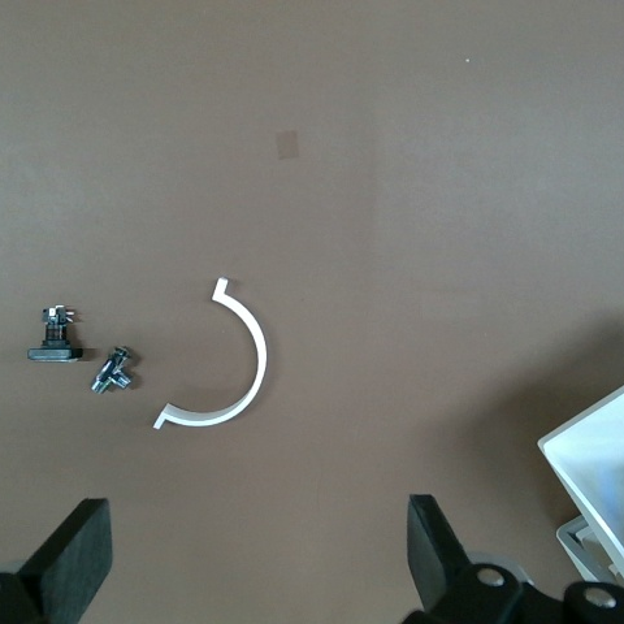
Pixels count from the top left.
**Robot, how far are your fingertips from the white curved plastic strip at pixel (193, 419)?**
about 17.7 inches

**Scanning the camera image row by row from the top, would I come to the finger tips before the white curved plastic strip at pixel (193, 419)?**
no

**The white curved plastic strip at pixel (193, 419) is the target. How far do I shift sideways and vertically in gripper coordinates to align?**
4.3 inches to the left, 3.8 inches down

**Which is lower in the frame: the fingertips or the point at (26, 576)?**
the point at (26, 576)

